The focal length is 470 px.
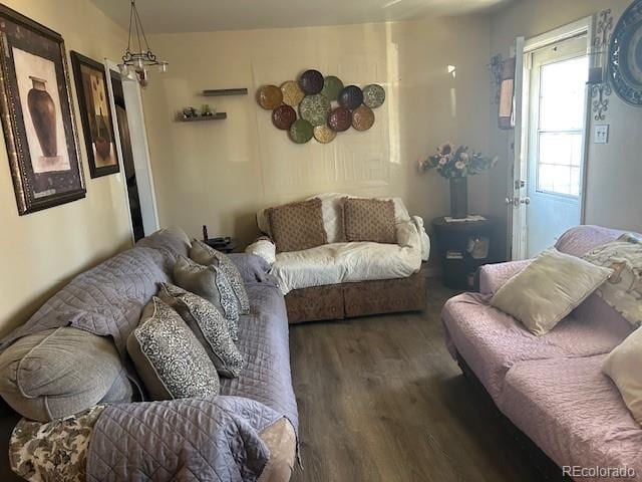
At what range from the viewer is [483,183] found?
4.62m

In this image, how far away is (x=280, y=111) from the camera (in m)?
4.31

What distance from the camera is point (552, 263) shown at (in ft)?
8.00

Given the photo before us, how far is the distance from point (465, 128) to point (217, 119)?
2362 mm

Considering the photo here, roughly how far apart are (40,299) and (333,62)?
321 centimetres

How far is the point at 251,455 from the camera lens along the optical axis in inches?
53.6

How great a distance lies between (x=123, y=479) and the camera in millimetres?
1287

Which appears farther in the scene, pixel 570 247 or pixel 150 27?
pixel 150 27

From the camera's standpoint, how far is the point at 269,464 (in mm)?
1445

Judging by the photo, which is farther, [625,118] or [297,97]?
[297,97]

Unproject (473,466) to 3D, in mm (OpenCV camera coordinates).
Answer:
(667, 982, 2053)

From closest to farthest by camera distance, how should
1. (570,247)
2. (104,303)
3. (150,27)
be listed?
(104,303) < (570,247) < (150,27)

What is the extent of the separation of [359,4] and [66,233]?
105 inches

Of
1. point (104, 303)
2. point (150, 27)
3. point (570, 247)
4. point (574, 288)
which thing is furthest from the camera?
point (150, 27)

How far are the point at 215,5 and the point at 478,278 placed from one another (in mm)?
2636

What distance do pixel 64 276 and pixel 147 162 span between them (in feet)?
6.87

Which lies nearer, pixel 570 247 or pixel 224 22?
pixel 570 247

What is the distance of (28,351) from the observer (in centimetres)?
139

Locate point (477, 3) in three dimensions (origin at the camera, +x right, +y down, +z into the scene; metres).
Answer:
(1.28, -1.94, 3.85)

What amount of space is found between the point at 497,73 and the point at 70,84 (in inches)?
139

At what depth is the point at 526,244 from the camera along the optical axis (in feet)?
12.3

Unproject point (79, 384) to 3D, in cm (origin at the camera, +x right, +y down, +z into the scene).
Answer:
(-71, 42, 139)

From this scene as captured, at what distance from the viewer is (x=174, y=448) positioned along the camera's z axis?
4.27 feet
